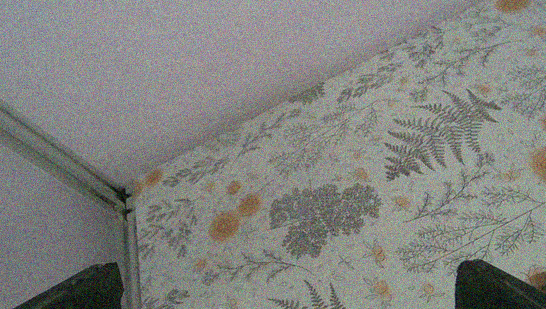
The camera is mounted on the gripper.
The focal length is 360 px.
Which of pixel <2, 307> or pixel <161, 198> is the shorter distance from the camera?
pixel <2, 307>

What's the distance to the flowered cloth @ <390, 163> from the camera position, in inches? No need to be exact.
16

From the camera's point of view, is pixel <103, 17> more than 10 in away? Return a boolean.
True

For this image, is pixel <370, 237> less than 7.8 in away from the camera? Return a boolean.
False

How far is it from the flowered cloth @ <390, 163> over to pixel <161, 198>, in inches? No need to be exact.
12

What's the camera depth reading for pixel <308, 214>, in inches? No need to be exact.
16

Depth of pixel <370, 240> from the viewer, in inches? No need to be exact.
15

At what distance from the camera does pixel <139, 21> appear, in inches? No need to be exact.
16

